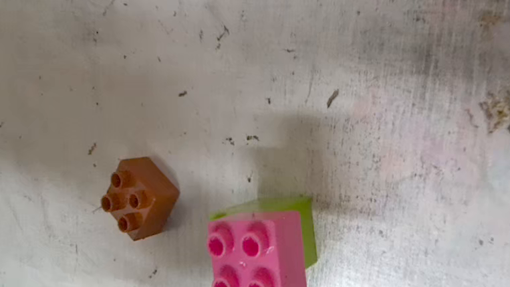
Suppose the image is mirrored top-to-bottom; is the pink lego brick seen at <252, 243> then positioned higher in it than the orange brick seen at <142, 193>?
yes
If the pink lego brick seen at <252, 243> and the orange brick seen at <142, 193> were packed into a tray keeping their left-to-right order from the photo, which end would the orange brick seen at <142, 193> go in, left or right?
left
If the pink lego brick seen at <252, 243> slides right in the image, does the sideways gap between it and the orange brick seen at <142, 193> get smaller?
no
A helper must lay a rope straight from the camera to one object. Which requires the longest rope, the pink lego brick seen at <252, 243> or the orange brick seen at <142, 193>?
the orange brick
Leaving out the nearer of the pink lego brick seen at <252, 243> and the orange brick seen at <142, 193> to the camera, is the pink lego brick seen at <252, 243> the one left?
no
